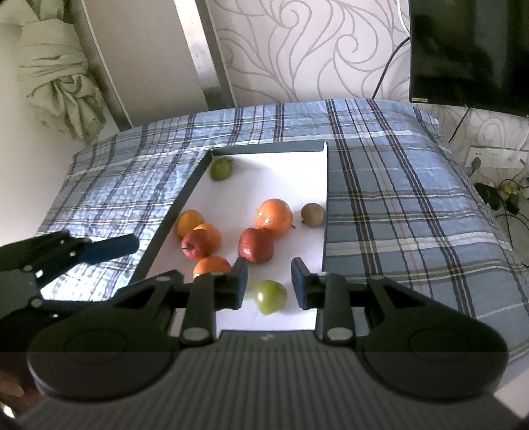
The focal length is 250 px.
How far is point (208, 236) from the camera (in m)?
0.227
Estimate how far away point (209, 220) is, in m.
0.298
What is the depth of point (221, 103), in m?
0.579
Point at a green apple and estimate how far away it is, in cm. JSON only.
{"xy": [271, 296], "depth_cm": 18.5}
